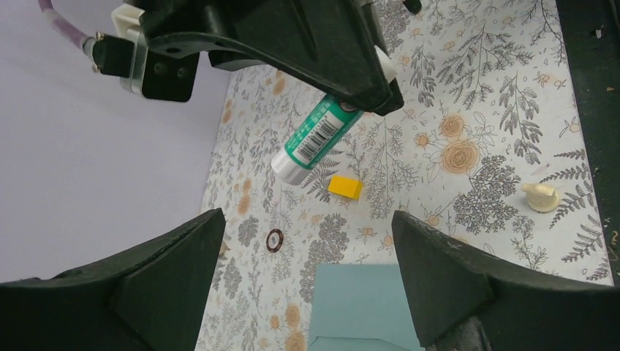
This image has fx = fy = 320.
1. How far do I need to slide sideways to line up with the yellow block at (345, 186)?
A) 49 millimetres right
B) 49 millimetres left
A
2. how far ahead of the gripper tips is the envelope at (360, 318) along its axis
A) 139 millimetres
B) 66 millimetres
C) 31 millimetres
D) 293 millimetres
C
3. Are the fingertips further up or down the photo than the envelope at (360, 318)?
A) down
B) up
B
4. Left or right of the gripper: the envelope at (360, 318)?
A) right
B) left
A
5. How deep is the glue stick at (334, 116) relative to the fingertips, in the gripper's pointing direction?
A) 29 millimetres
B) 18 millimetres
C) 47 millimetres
A
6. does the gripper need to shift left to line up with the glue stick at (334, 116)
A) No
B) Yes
A
